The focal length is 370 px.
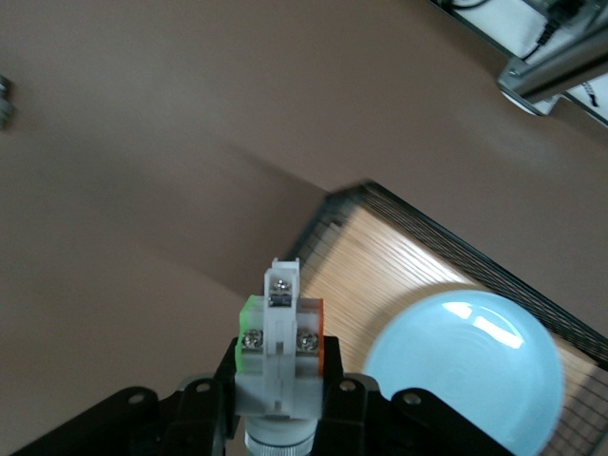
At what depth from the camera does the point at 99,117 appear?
47.3cm

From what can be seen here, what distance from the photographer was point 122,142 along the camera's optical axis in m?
0.476

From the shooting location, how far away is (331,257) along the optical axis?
0.333 metres

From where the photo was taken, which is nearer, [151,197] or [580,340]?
[580,340]

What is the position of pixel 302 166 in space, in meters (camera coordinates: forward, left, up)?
(0.485, 0.006, 0.086)

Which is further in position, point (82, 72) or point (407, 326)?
point (82, 72)

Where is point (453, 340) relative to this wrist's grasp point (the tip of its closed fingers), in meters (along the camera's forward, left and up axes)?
(0.177, -0.147, -0.039)

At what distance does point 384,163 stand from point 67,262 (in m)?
0.438

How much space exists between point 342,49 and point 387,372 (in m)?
0.393

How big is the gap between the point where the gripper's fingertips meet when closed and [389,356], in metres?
0.203

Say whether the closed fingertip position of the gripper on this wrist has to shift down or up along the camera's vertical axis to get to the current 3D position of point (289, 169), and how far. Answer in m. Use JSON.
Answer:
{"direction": "up", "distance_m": 0.144}

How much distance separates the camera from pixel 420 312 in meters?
0.337

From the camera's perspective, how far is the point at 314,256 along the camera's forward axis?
33.2 cm

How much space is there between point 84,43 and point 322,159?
1.111 feet

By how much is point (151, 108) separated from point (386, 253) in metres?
0.355

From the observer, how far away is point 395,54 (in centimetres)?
47.9

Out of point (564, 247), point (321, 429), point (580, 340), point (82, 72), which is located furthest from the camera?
point (564, 247)

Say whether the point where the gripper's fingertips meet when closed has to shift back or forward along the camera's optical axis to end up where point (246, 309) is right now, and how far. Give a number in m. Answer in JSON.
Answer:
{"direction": "back", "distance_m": 0.028}

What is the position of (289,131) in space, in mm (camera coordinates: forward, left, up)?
(481, 23, 131)

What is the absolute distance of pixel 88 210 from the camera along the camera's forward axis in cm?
47.9

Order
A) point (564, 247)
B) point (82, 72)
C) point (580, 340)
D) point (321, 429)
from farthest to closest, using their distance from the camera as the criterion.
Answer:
point (564, 247)
point (82, 72)
point (580, 340)
point (321, 429)

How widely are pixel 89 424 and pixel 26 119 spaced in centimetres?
51.9

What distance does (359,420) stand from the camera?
0.095 meters

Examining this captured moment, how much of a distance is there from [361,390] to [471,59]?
502mm

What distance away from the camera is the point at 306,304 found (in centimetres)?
14.1

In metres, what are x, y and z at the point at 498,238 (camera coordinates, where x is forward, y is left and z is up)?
(0.499, -0.260, -0.009)

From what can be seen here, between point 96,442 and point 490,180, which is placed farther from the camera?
point 490,180
